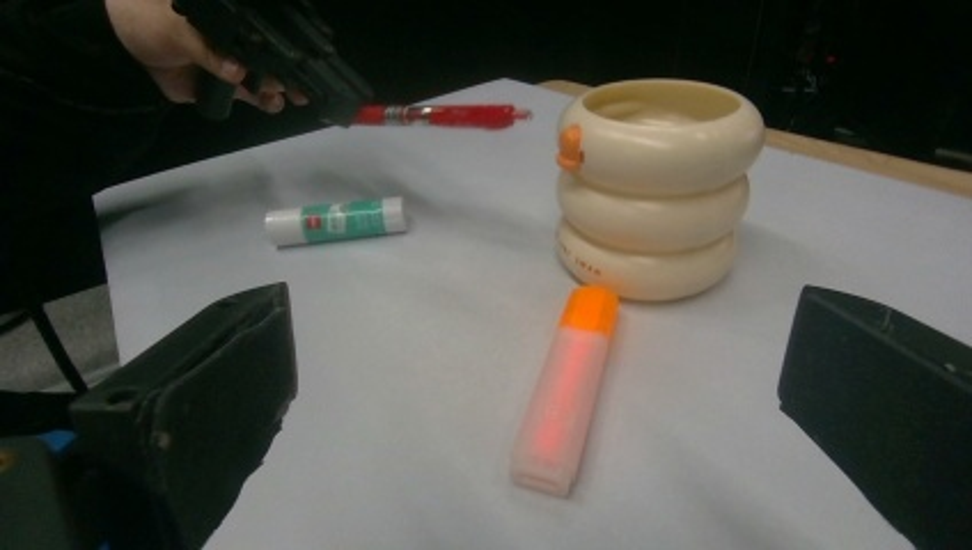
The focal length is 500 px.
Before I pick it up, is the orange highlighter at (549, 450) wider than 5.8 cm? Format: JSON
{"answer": false}
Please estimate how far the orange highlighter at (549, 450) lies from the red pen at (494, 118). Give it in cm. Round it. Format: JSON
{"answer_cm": 17}
